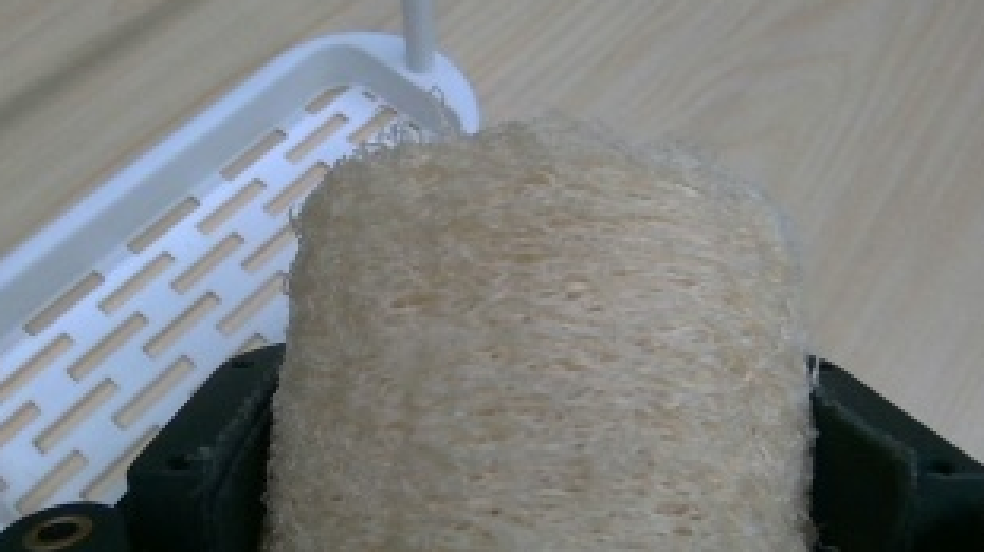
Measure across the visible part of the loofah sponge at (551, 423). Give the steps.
Physical span ~ 5.8 cm
Opposite edges: (277, 423), (807, 423)
Span in pixels = 807 - 277 = 530 px
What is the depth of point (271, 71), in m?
0.19
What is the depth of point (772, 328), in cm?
7.4
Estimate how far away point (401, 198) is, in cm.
7.4
